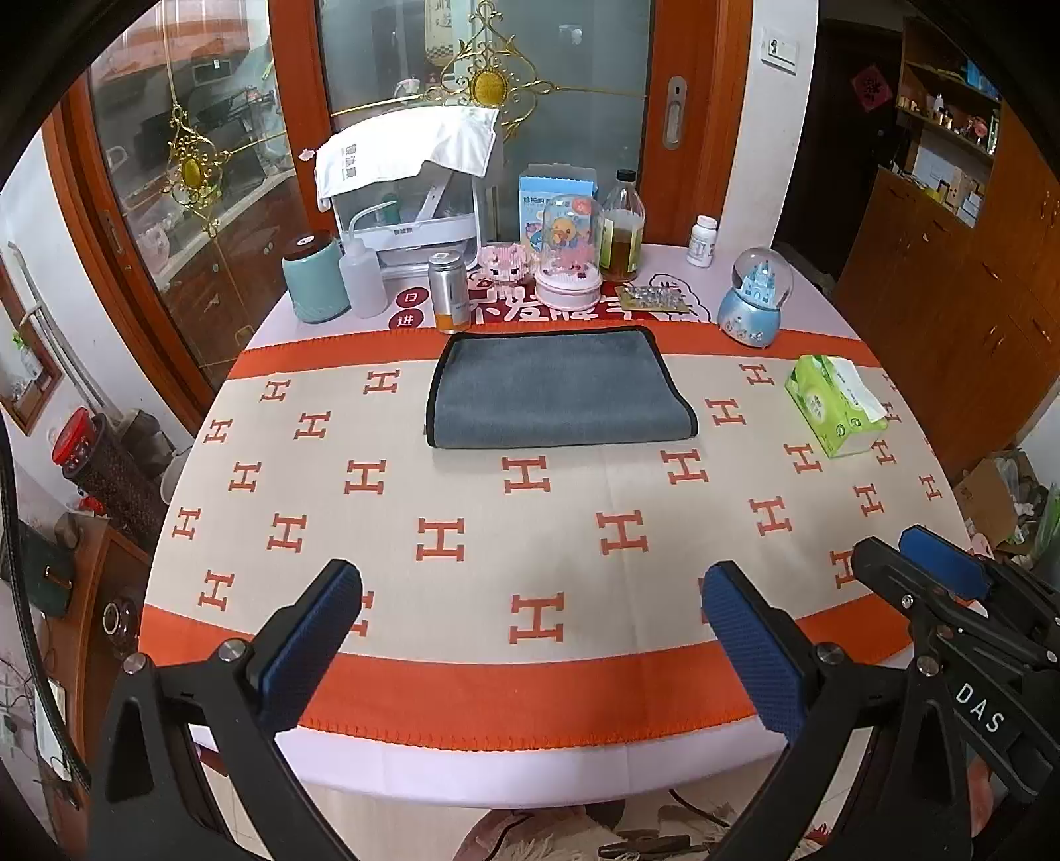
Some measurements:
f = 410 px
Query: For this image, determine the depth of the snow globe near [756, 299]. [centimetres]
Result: 51.0
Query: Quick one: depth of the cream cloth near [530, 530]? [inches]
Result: 15.1
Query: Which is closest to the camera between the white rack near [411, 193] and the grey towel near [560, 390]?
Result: grey towel
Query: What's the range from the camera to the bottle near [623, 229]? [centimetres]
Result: 57.6
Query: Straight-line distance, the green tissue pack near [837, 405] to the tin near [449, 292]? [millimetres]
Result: 531
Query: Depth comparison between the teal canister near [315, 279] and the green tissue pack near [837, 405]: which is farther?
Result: teal canister
